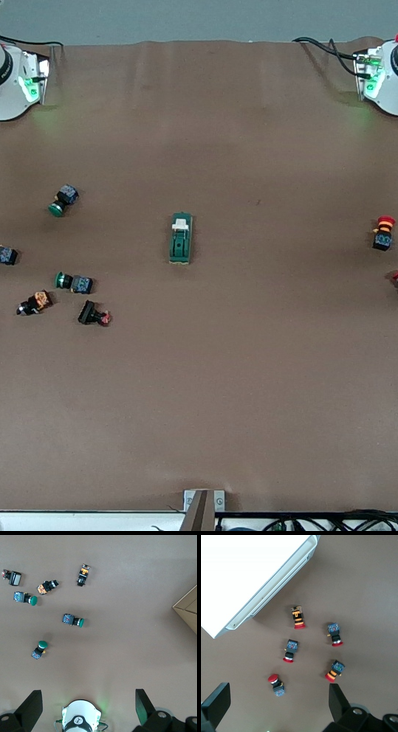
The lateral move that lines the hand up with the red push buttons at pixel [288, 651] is 0.6 centimeters to the right.
